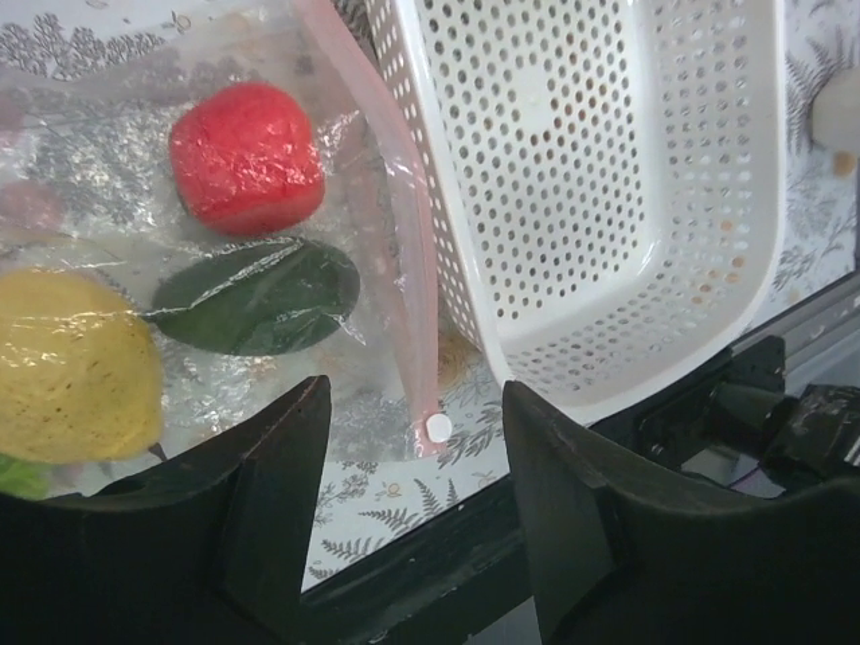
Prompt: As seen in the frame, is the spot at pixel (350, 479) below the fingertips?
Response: Yep.

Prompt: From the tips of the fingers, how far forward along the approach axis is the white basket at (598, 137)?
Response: The white basket: 25.5cm.

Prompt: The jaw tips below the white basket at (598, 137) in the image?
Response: Yep.

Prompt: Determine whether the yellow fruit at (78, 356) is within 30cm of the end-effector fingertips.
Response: yep

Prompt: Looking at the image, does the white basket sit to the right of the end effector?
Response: yep

